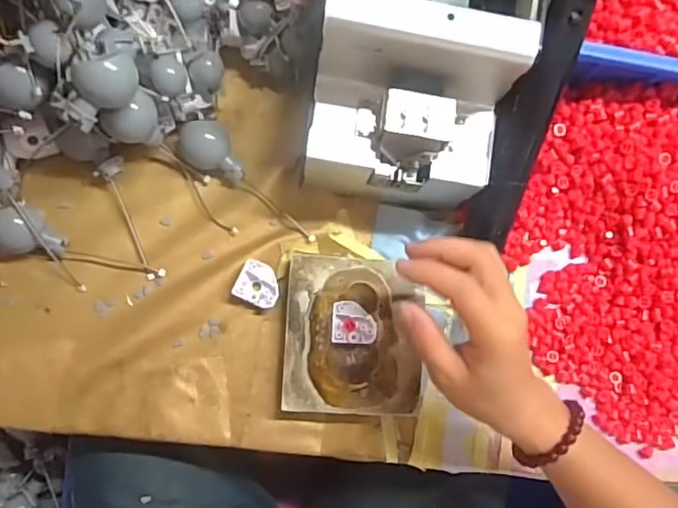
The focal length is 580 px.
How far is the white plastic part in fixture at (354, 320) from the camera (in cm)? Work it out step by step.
Edge pixels: (330, 323), (377, 323)
Real size ≈ 3.3 cm
Size in pixels = 377 − 330 = 47 px
Distance = focal length × real size ÷ size in pixels = 580 × 3.3 ÷ 47 = 40.7 cm
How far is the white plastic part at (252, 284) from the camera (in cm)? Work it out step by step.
Edge pixels: (237, 275), (279, 295)
Real size ≈ 3.4 cm
Size in pixels = √((279 − 237)² + (295 − 275)²) = 47 px
Distance = focal length × real size ÷ size in pixels = 580 × 3.4 ÷ 47 = 42.0 cm
